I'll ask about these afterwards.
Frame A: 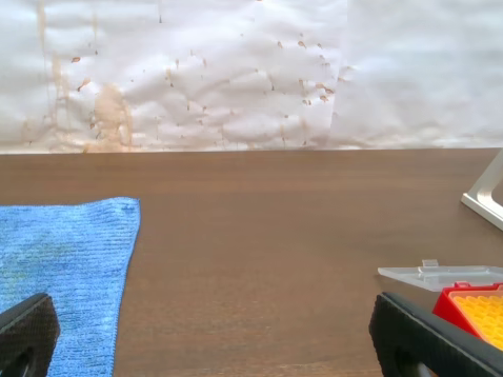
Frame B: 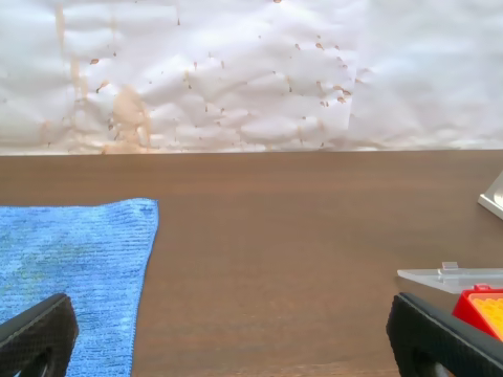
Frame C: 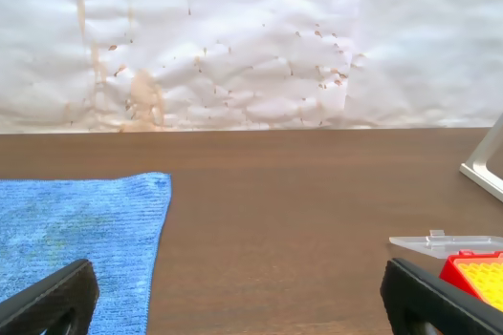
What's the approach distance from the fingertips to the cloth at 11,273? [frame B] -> 18.4 cm
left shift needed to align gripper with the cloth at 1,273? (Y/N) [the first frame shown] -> Y
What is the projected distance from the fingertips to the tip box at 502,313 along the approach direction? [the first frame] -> 11.9 cm
